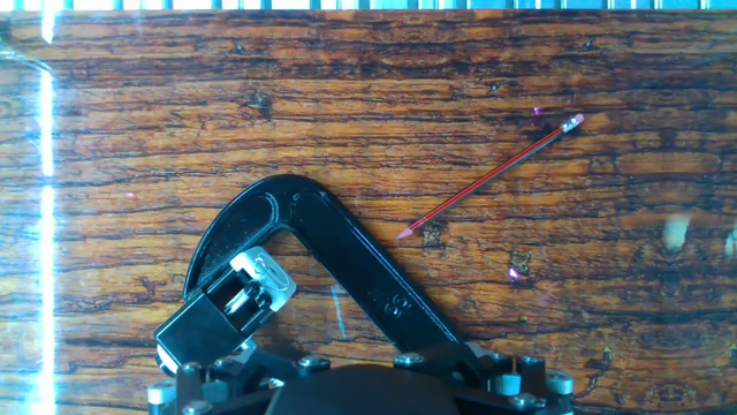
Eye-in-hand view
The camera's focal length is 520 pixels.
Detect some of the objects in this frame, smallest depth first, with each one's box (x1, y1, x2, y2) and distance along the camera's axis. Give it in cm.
black metal clamp: [154, 175, 463, 372], 35.3 cm
red pencil: [396, 114, 584, 240], 42.7 cm

